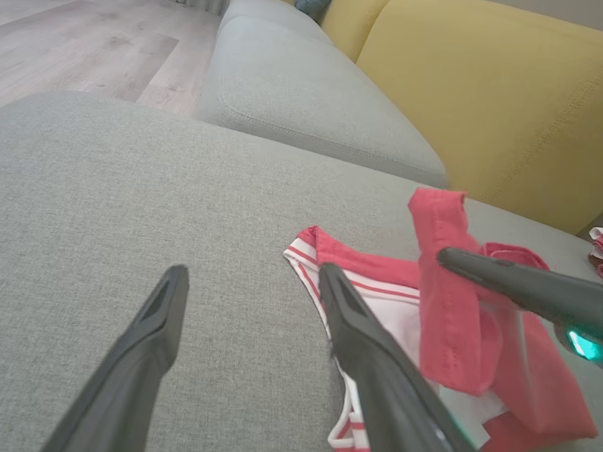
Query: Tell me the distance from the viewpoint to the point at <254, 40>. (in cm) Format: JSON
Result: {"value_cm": 103.5}
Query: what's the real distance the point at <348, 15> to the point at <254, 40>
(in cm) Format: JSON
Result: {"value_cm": 100.8}
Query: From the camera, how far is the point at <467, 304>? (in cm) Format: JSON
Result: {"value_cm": 16.7}
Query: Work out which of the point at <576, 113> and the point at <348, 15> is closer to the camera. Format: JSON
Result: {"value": "point at <576, 113>"}
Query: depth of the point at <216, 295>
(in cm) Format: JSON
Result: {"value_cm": 22.7}
